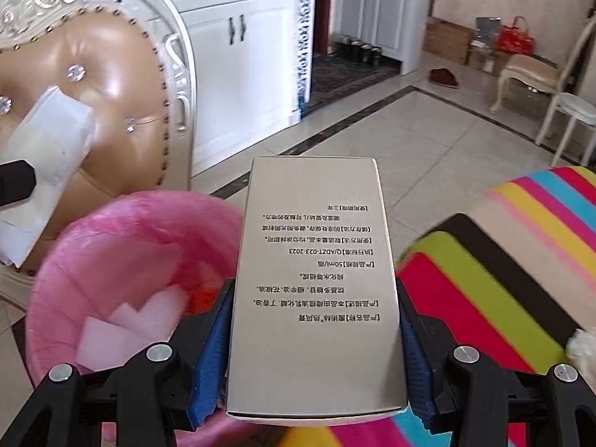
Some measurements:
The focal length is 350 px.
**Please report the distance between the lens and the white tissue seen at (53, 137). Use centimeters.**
about 13.9cm

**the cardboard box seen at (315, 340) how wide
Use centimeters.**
about 5.0cm

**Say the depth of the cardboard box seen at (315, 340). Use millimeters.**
about 93mm

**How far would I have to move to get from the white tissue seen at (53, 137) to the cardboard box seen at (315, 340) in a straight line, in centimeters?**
about 15.9cm

